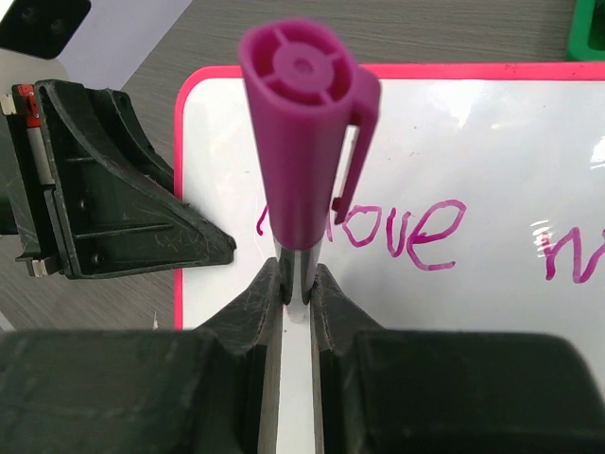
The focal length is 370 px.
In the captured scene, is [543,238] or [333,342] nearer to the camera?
[333,342]

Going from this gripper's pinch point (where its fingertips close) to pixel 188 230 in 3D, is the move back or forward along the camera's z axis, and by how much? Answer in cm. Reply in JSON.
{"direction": "forward", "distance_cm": 4.8}

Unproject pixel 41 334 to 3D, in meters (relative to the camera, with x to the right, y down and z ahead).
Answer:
(-0.025, 0.010, 0.035)

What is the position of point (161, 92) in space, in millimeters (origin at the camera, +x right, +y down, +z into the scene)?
(-202, -191, 521)

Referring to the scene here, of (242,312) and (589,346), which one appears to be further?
(589,346)

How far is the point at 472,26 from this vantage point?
0.380 metres

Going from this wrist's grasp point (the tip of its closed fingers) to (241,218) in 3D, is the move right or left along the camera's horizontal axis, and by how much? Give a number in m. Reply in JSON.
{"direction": "left", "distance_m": 0.030}

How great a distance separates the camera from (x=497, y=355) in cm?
3.4

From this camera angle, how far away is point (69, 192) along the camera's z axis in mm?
185

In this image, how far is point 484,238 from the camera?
0.471 ft

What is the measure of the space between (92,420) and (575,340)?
15.9cm

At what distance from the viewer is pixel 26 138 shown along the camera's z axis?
0.597 ft

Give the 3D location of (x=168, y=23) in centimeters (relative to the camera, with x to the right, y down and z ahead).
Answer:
(-22.3, -33.6, 60.5)

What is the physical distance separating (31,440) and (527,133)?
0.151 m

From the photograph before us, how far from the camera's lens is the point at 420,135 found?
0.147 meters

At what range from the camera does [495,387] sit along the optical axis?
0.032 metres

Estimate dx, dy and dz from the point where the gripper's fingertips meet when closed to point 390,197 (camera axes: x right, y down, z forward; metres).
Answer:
(0.040, -0.031, 0.008)

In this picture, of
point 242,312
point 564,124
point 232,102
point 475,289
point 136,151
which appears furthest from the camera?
point 136,151

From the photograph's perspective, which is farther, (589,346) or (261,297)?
(589,346)

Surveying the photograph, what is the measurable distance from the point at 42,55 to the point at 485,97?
0.220m

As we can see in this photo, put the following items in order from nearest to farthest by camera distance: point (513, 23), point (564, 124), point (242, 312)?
point (242, 312)
point (564, 124)
point (513, 23)

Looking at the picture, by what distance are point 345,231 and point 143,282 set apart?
0.292 meters

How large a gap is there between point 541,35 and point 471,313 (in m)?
0.332

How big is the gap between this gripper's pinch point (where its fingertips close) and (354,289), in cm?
3.7

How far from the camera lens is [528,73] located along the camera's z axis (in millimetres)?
127

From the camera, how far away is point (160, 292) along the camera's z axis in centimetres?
37.3

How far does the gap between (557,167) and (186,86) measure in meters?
0.175
